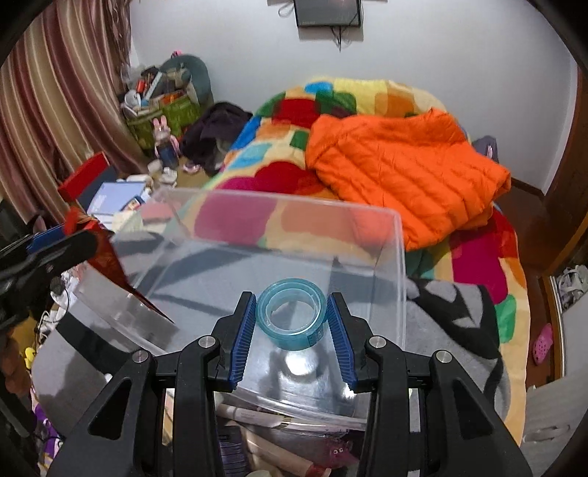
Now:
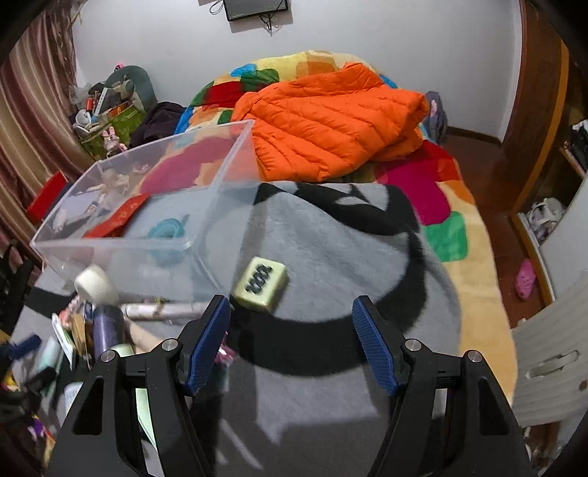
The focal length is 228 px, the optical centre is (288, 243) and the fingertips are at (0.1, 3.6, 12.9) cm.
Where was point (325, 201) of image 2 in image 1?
[443, 318]
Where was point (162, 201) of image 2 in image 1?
[250, 263]
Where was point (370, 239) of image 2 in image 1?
[469, 356]
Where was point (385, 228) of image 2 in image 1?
[482, 350]
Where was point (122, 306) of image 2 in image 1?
[229, 409]
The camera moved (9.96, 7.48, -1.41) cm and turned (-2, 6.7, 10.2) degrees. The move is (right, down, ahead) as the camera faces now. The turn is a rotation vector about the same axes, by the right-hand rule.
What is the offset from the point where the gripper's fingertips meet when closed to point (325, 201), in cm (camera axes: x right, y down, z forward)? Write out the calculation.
Match in image 1: (443, 318)
Lens distortion: too large to triangulate
Depth: about 19.4 cm
Right of the camera = (x - centre x) * depth / focal length = (325 - 288) * 19.4 / 228 = 3.1 cm
Down from the camera = (y - centre y) * depth / focal length = (201 - 243) * 19.4 / 228 = -3.6 cm
From the fingertips = (right, down, depth) - fingertips = (3.1, -3.6, 19.4) - (0.1, 3.6, 12.9) = (3.0, -7.2, 6.5) cm
Between the fingers? no
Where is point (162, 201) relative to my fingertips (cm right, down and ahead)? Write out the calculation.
Match in image 1: (250, 263)
Lens distortion: too large to triangulate
Depth: about 25.5 cm
Right of the camera: about -16.1 cm
Down from the camera: about -5.3 cm
From the fingertips = (right, down, depth) - fingertips = (-16.1, -5.3, 25.5) - (0.1, 3.6, 12.9) = (-16.2, -8.9, 12.6) cm
Between the fingers? no
